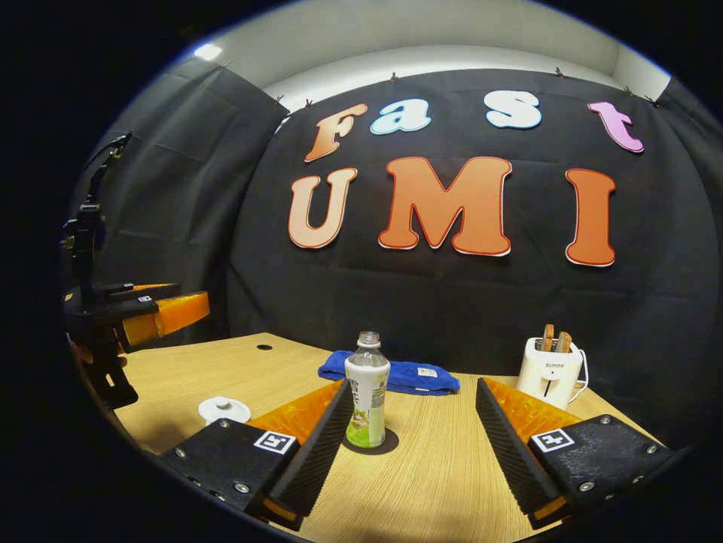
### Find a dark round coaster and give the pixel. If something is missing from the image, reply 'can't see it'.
(384, 445)

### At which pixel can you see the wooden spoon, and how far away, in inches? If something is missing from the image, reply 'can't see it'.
can't see it

